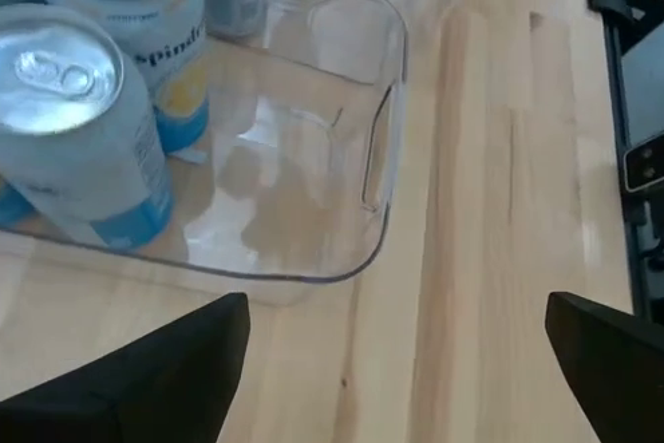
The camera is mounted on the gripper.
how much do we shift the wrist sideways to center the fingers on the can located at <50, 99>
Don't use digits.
left: twelve centimetres
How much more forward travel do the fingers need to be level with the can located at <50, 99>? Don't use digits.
six centimetres
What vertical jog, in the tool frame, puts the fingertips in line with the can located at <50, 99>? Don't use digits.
up: five centimetres
